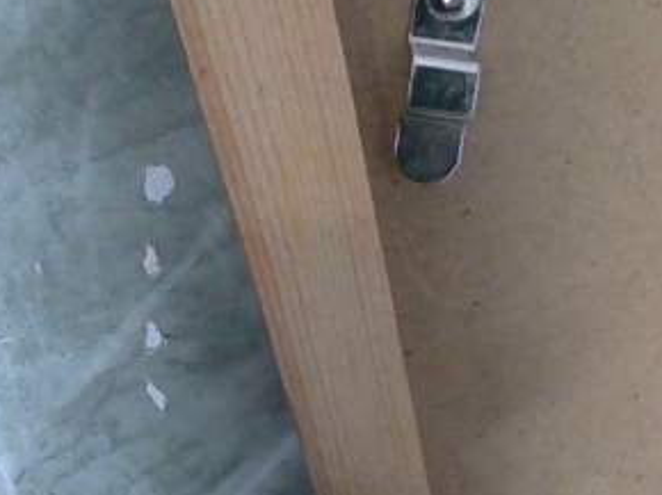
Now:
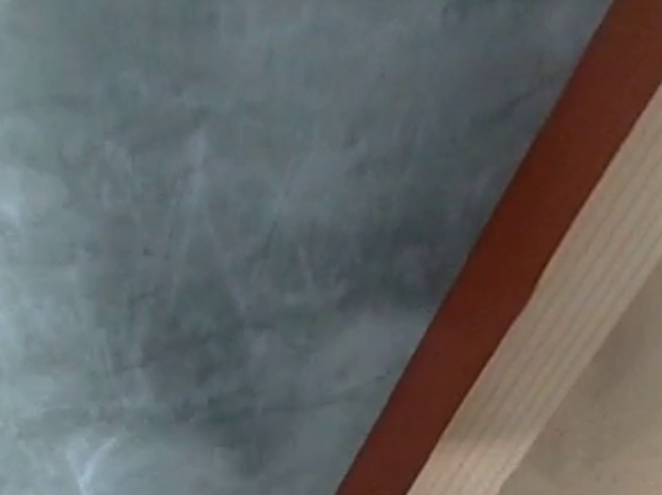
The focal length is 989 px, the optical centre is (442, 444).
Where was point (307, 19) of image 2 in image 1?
out of view
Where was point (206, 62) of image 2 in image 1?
out of view
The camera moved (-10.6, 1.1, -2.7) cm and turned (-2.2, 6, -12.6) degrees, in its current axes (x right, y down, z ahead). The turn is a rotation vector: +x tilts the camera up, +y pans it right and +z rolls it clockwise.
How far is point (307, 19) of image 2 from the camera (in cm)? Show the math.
In image 1: out of view, so can't triangulate
Estimated depth ≈ 11.3 cm
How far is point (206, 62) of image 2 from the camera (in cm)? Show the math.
In image 1: out of view, so can't triangulate
Estimated depth ≈ 11.3 cm
